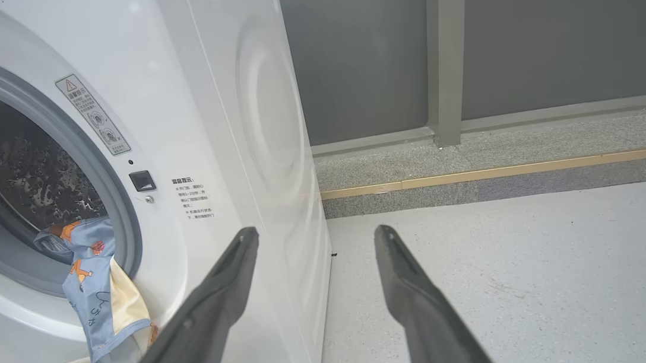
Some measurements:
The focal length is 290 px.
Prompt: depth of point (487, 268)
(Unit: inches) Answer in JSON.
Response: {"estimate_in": 29}

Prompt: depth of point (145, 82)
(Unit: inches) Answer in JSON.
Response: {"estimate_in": 10}

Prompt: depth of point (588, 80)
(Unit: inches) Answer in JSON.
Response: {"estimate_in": 41}

